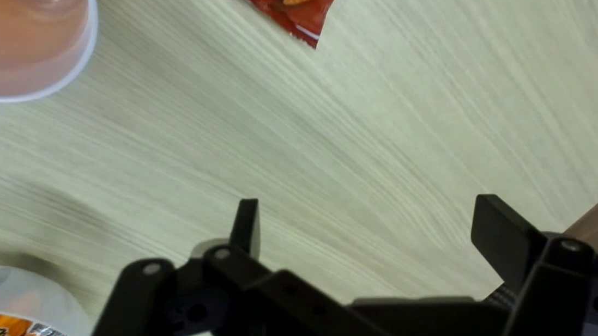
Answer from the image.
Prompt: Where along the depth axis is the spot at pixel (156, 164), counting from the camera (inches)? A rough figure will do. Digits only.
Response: 14

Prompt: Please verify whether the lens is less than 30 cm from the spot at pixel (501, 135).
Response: no

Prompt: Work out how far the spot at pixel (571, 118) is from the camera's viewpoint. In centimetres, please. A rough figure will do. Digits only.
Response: 49

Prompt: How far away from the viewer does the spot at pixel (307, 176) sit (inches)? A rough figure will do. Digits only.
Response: 16

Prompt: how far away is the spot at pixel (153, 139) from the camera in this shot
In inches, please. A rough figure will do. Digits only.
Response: 14

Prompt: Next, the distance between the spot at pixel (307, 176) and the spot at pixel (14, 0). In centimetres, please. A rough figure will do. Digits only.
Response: 28

